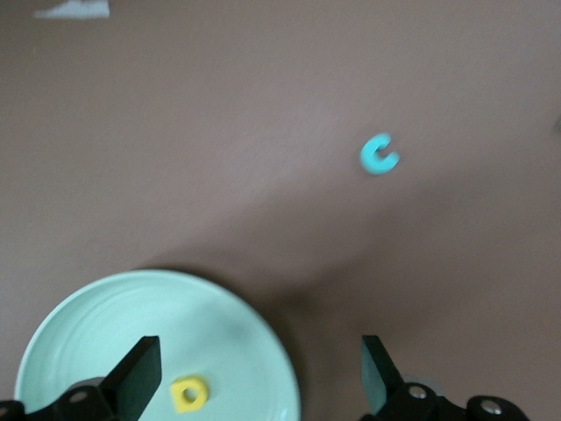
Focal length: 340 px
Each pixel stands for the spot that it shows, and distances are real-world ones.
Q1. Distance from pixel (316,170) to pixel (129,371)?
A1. Roughly 16.6 cm

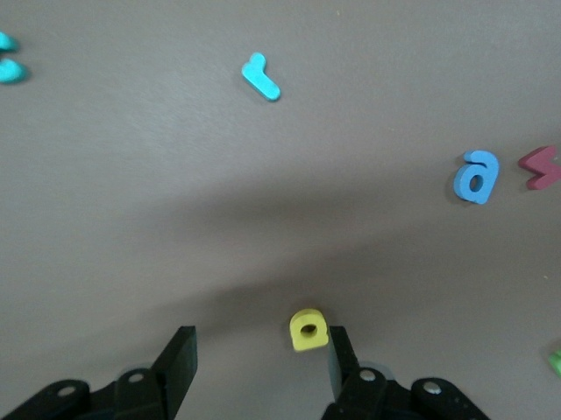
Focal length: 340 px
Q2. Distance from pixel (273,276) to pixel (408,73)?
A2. Roughly 15.4 cm

